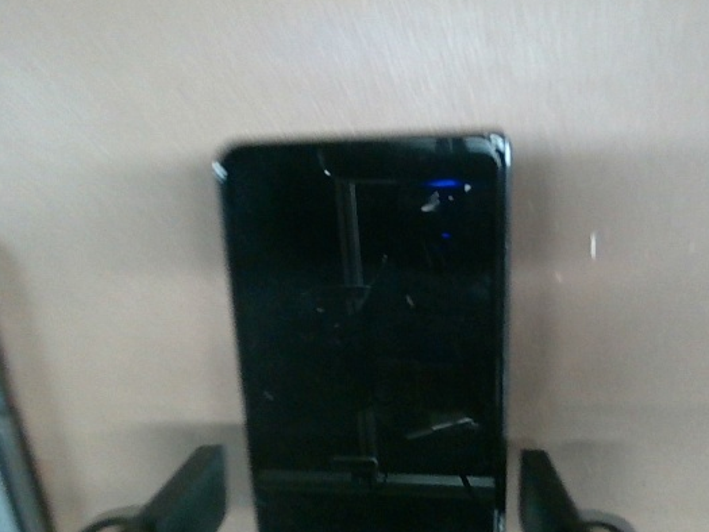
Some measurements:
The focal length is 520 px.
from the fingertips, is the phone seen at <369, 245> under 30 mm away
No

